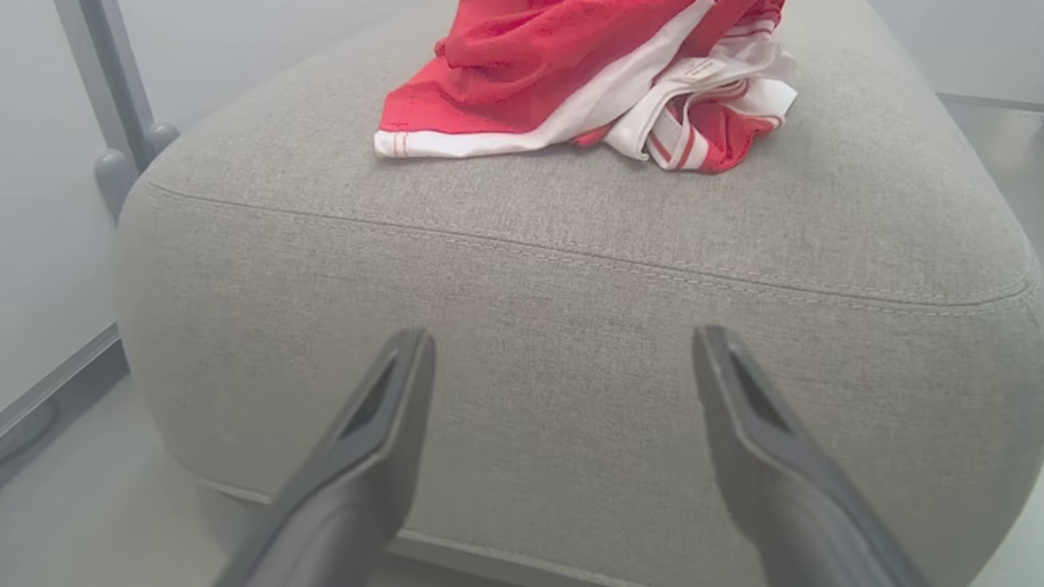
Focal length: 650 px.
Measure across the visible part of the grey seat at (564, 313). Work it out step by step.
Real size ≈ 52.2 cm
Endpoints: (128, 356), (1036, 267)
Size in pixels = √((1036 - 128)² + (356 - 267)²) = 912 px
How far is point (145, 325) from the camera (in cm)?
38.6
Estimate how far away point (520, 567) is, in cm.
42.4
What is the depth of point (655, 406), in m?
0.322
